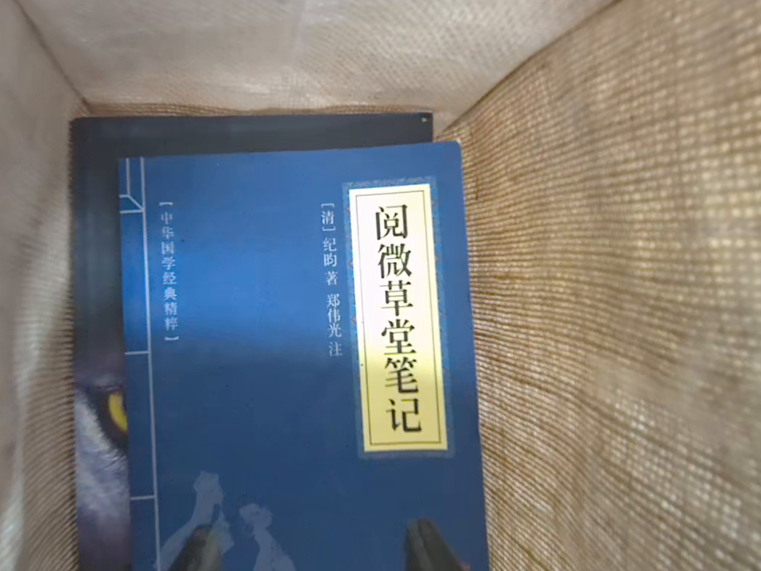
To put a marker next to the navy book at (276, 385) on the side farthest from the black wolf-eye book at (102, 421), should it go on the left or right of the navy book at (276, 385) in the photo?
Right.
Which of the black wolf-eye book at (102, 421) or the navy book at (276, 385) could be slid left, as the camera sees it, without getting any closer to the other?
The black wolf-eye book.
